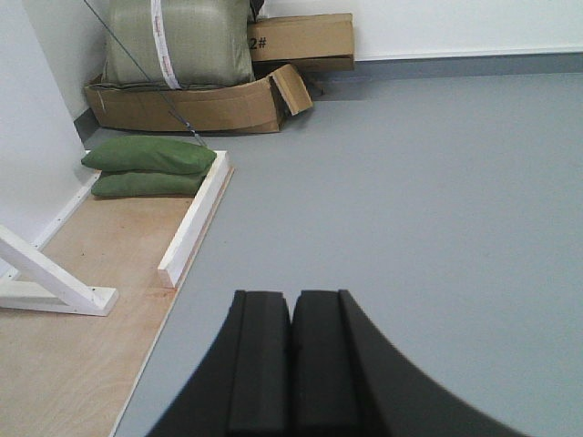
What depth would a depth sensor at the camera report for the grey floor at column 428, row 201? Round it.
around 157 cm

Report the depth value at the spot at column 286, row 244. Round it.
around 147 cm

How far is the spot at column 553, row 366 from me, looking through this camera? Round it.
around 104 cm

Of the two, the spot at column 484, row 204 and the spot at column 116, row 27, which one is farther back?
the spot at column 116, row 27

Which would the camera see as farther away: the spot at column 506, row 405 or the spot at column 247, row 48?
the spot at column 247, row 48

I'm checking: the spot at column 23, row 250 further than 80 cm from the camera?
yes

